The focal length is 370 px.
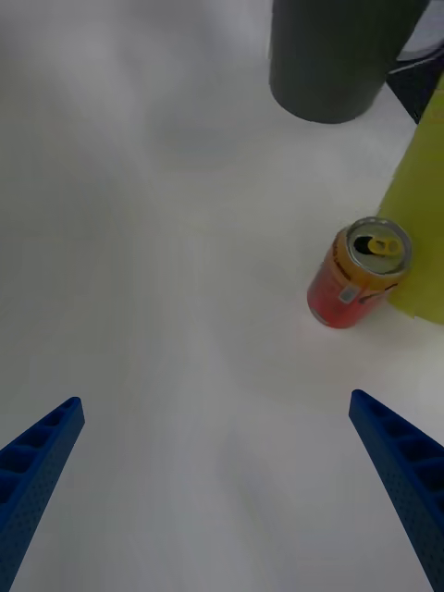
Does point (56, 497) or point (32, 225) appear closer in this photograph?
point (56, 497)

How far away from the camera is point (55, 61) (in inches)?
21.61

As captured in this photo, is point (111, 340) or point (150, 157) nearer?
point (111, 340)

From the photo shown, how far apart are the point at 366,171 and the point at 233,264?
0.225 metres

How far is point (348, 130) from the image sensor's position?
19.67 inches

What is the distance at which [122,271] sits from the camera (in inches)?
15.67

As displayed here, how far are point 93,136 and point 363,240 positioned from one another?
38.3 cm

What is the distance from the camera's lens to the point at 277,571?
0.960 ft

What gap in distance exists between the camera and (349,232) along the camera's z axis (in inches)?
11.45

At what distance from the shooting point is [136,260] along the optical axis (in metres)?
0.404

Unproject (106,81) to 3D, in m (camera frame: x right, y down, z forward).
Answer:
(-0.164, -0.320, 0.529)

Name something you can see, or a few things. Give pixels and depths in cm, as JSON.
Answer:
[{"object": "yellow-green bin", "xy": [420, 223], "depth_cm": 29.9}, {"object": "small red-orange can", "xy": [356, 275], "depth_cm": 28.4}, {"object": "gray bin", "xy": [339, 55], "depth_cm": 41.6}]

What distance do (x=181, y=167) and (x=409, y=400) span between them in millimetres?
372

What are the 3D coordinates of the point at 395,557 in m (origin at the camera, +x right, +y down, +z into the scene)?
(0.149, 0.218, 0.302)

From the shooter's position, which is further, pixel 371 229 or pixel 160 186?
pixel 160 186

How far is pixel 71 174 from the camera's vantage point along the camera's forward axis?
457mm

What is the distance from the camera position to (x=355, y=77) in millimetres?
439

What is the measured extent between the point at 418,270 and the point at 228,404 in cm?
21.5
